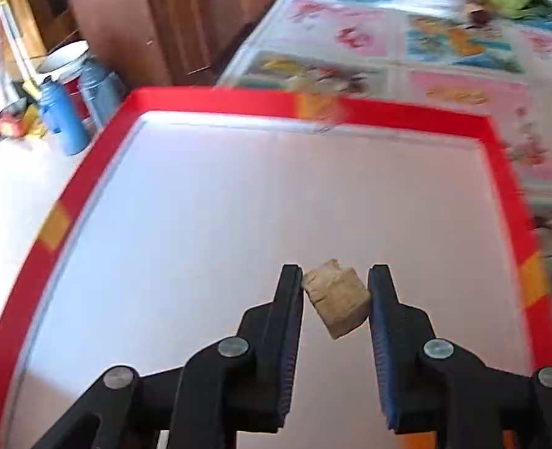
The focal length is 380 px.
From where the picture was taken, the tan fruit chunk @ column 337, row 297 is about four inches away.
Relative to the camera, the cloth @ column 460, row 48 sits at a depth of twelve inches.
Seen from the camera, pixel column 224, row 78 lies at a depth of twelve inches.
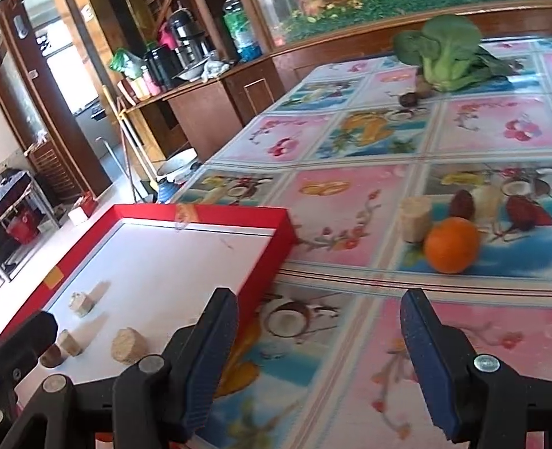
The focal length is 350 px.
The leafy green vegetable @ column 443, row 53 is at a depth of fourteen inches.
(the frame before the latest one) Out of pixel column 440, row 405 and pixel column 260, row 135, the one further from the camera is pixel column 260, row 135.
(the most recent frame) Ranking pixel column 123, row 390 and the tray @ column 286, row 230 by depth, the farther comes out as the tray @ column 286, row 230.
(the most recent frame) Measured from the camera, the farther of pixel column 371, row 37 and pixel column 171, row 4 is pixel column 171, row 4.
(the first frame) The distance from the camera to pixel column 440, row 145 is nine inches.
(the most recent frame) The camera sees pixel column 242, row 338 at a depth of nine inches.
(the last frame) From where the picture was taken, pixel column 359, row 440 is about five inches away.
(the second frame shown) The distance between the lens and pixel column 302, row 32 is fifty inches.
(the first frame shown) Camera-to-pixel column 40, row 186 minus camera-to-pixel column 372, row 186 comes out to forty-five inches.
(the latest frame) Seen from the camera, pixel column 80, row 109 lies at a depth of one hundred fifty-two inches.
